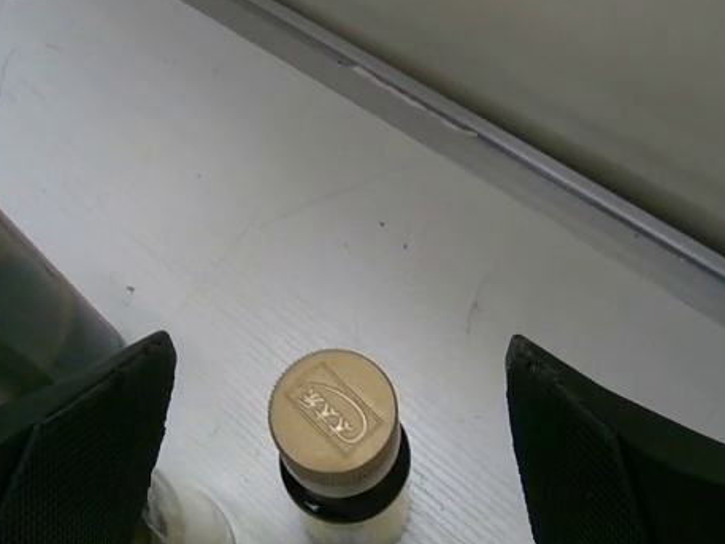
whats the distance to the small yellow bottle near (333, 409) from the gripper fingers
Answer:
around 2.0 centimeters
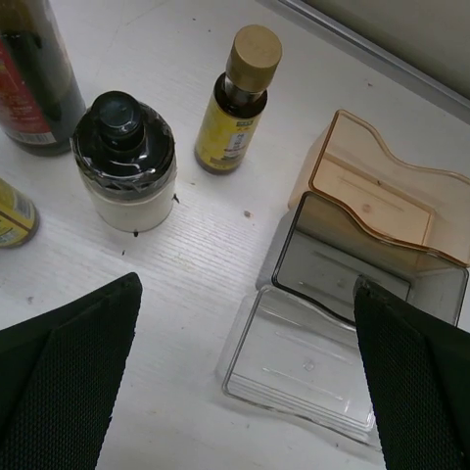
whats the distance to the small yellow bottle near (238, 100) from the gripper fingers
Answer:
around 14.1 centimeters
